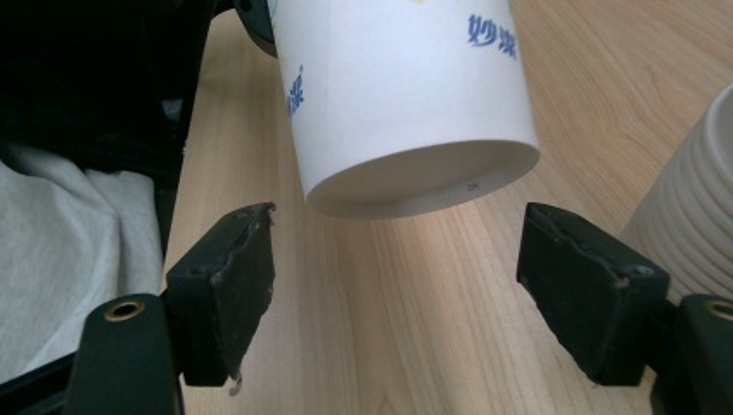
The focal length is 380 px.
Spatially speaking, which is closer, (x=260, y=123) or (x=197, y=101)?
(x=260, y=123)

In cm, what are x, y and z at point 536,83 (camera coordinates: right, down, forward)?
(12.6, -9.1, 27.5)

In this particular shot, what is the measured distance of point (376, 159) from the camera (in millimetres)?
71

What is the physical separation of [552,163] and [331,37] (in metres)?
0.20

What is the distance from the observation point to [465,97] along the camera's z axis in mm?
71

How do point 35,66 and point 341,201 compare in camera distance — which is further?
point 35,66

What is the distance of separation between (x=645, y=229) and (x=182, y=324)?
0.15 metres

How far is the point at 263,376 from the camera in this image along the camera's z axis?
0.19 meters

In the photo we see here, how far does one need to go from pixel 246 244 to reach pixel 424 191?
47 millimetres

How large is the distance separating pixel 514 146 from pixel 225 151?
0.26m

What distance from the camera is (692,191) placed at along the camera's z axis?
0.11m

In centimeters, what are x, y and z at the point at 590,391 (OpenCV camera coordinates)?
(9.6, 7.9, 15.9)

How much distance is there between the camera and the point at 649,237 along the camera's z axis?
0.432 feet

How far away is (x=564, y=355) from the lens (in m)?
0.17

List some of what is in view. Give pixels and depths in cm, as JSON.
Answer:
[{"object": "pale cloth", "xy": [68, 260], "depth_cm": 24.4}]

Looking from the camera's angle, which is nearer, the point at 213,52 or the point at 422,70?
the point at 422,70

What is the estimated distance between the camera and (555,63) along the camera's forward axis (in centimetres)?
28.4

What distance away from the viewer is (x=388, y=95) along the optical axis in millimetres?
71
